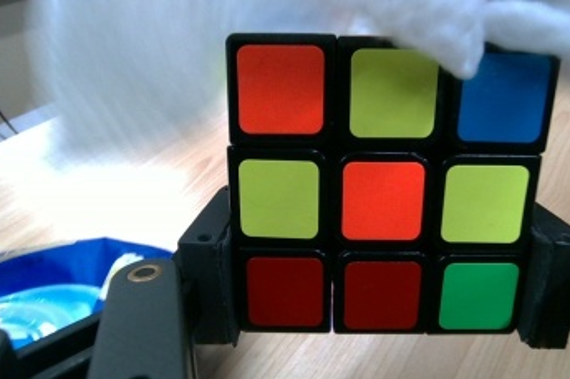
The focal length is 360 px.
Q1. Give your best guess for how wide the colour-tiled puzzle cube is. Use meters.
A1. About 0.062 m.

